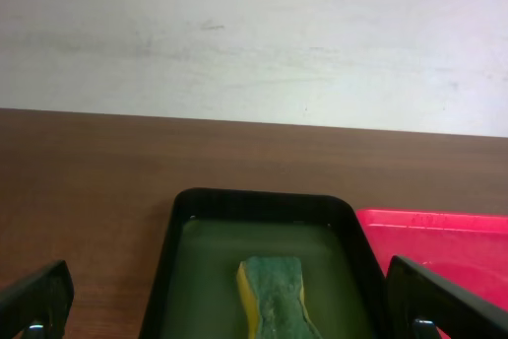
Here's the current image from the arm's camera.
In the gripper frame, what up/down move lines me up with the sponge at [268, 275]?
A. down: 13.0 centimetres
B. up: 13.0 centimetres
A.
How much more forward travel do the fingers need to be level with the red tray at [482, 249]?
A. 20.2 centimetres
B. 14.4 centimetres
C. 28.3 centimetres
A.
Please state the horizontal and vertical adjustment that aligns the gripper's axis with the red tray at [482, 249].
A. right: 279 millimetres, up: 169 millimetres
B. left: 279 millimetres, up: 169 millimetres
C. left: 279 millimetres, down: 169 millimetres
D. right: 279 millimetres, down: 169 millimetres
D.
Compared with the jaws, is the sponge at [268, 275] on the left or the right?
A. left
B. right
B.
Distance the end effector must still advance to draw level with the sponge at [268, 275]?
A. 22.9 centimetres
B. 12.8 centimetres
B.
